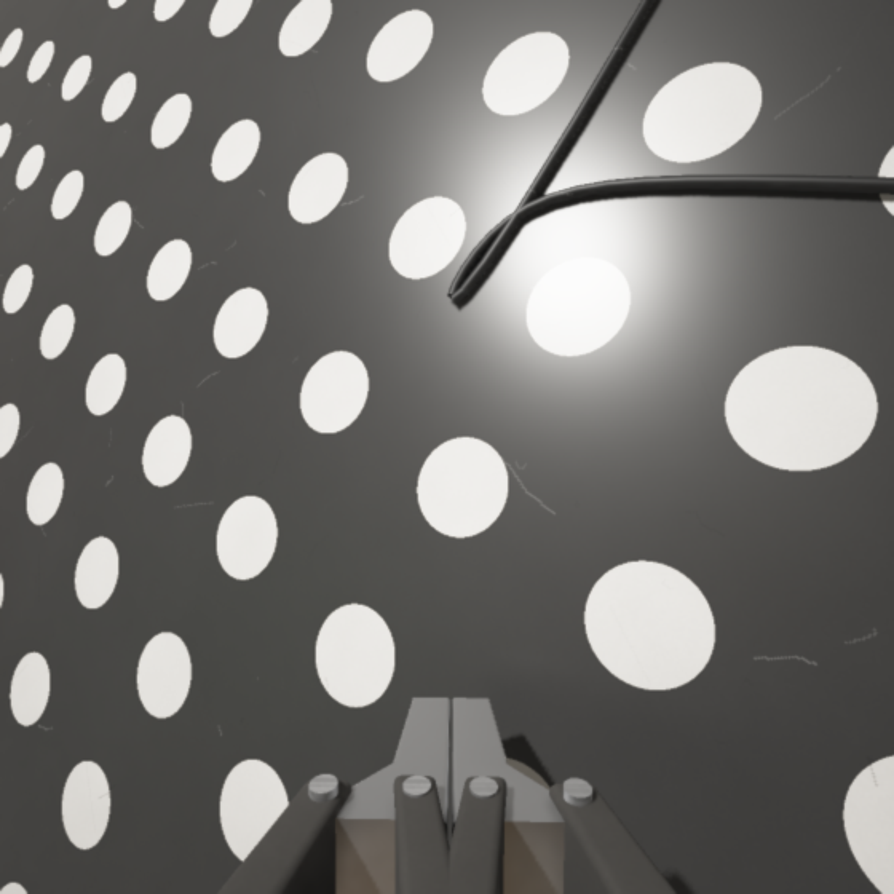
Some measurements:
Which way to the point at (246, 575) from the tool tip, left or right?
Relative to the gripper, the point at (246, 575) is on the left.
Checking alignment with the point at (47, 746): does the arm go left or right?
Horizontally, the point at (47, 746) is offset from the gripper to the left.
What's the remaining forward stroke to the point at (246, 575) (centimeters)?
In the gripper's forward direction, the gap from the tips to the point at (246, 575) measures 5.8cm.
